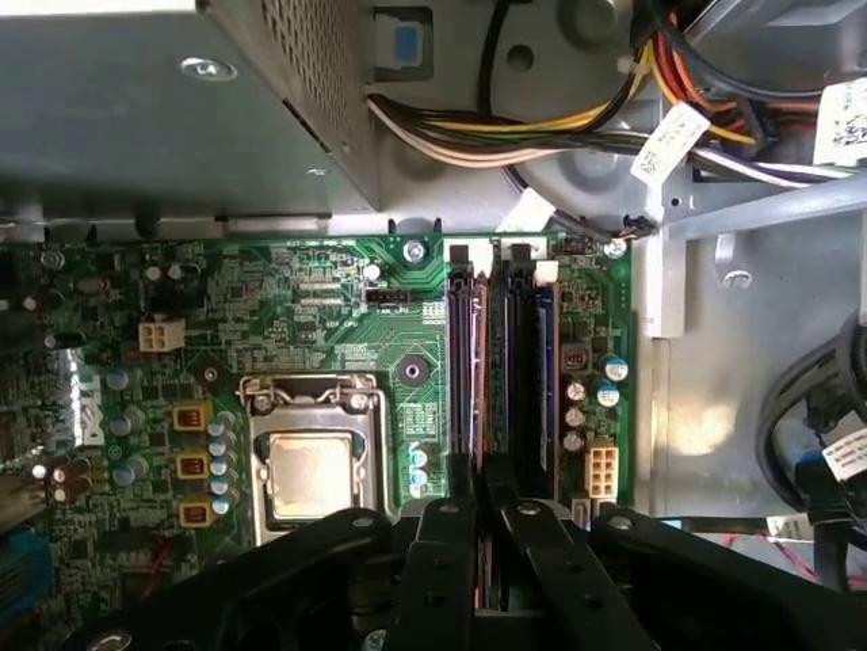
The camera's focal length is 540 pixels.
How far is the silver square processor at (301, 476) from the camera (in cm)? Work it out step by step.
Real size ~ 3.1 cm
Edge pixels: (269, 477), (352, 475)
Size in pixels = sqrt((352 - 269)**2 + (477 - 475)**2) = 83 px
Distance = focal length * real size / size in pixels = 540 * 3.1 / 83 = 20.2 cm
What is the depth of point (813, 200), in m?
0.115
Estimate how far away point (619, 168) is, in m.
0.202
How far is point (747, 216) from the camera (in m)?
0.142
